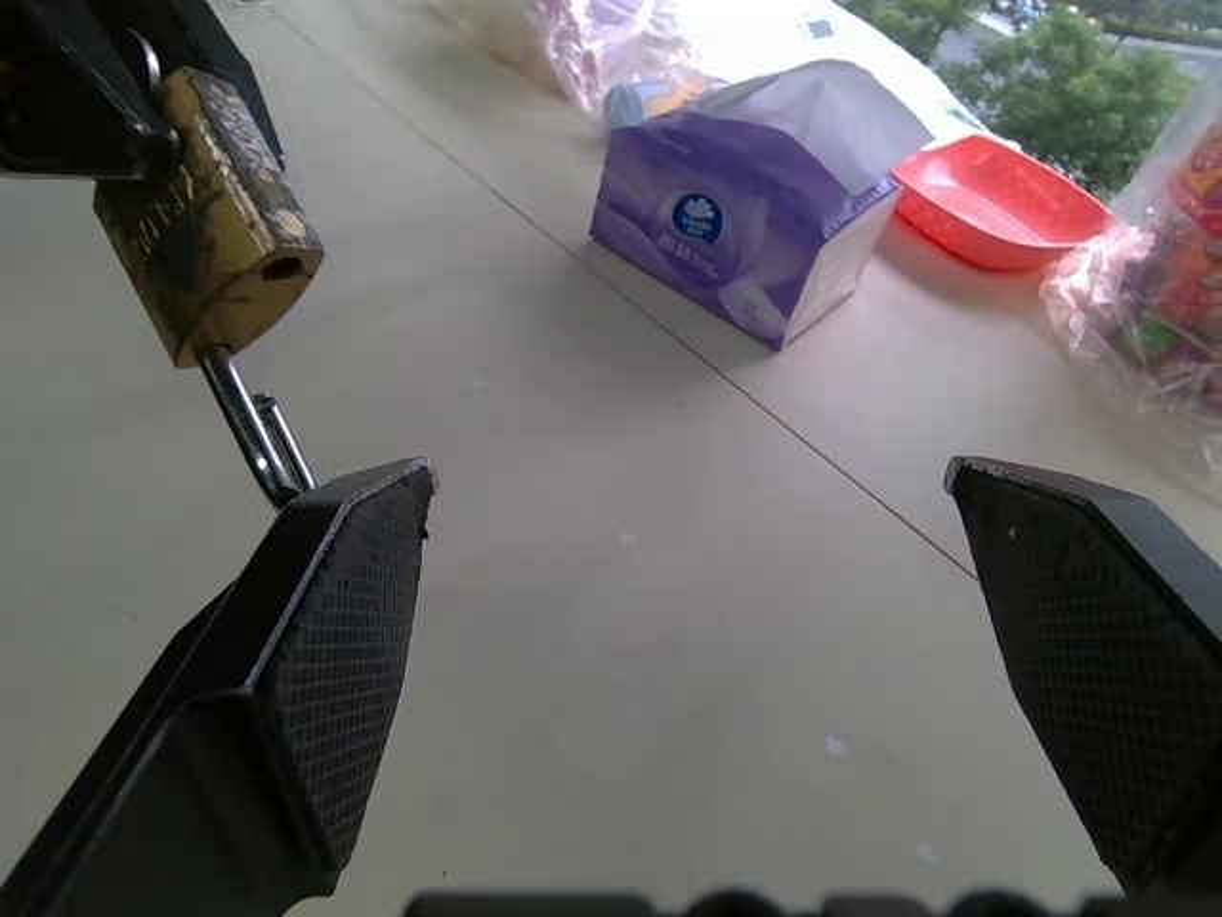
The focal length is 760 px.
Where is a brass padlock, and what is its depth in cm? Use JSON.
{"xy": [218, 249], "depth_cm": 9.7}
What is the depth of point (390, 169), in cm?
42.1
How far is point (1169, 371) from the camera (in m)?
0.362
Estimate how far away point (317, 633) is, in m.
0.066
